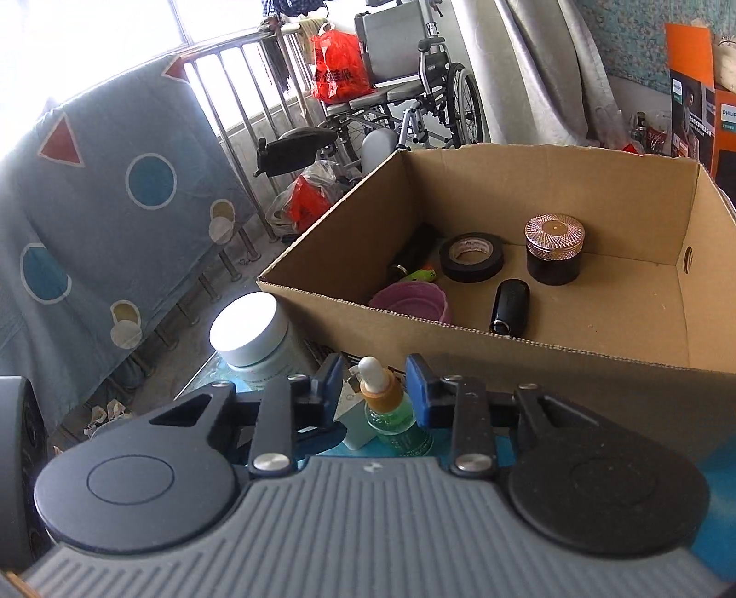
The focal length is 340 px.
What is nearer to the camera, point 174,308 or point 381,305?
point 381,305

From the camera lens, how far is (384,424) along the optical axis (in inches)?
6.22

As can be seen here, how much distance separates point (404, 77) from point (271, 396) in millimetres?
1823

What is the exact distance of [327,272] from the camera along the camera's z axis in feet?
0.930

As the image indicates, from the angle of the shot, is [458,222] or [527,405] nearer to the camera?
[527,405]

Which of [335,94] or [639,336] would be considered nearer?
[639,336]

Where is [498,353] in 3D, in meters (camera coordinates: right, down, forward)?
(0.051, 0.029, 0.130)

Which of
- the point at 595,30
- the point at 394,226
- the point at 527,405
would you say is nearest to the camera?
the point at 527,405

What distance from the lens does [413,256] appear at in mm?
366

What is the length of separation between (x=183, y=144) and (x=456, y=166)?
129.1 centimetres

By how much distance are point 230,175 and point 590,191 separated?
4.843ft

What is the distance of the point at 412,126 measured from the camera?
1.146 meters

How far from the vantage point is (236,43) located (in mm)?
1319

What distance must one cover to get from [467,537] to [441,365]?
0.405 ft

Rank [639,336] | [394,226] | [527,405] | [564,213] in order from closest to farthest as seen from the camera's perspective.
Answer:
[527,405] < [639,336] < [564,213] < [394,226]

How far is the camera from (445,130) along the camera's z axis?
4.520 ft

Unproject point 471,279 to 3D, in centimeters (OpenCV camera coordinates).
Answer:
(9.8, -0.2, 33.0)

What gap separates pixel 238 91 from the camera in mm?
1444

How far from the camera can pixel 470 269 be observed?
12.87 inches

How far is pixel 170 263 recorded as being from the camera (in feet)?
3.958

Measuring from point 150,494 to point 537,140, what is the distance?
1446mm

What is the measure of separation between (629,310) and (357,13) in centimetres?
208.8

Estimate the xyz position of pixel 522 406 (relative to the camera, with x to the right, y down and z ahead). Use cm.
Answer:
(3.8, 3.1, 7.6)
